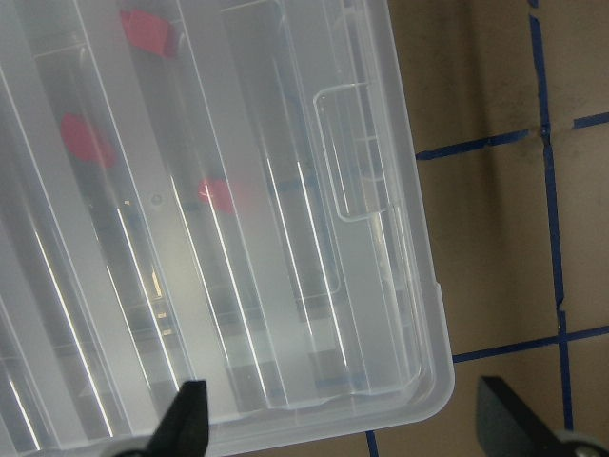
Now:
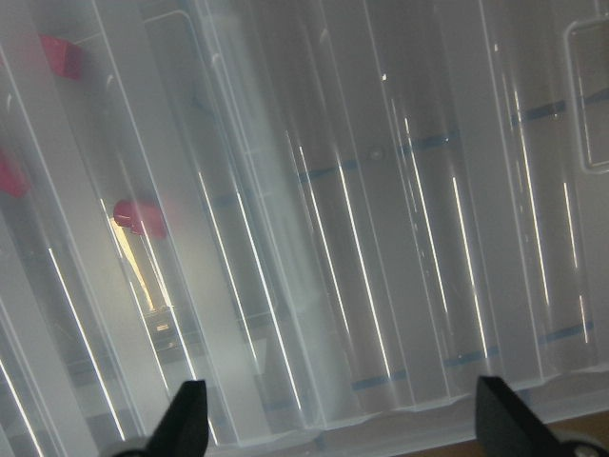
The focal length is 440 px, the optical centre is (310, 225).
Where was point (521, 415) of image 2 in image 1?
on the gripper
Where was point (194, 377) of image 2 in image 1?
[253, 352]
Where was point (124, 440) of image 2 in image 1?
hidden
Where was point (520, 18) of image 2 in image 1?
out of view
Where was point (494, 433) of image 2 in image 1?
on the gripper
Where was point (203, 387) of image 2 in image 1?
on the gripper
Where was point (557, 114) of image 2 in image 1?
out of view
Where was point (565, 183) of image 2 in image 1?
out of view
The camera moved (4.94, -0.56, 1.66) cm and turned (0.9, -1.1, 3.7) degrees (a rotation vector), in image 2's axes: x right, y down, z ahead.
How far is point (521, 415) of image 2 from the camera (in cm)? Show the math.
In image 1: it moves with the camera, so can't triangulate
Depth by eye: about 11.8 cm
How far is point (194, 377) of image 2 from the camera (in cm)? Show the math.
In image 1: (253, 352)
Lens distortion: small
Corrected for the turn = (253, 352) rotated by (-0.9, 1.1, -3.7) degrees = (270, 362)
Parallax in x = 270 - 194 = 76 px
Pixels from centre = 270 - 310 = -40 px
Depth = (focal length * move right - pixels from centre * move ahead) / parallax = (440 * 4.94 - (-40) * 1.66) / 76 = (2173.6 - (-66.4)) / 76 = 2240 / 76 = 29.5 cm
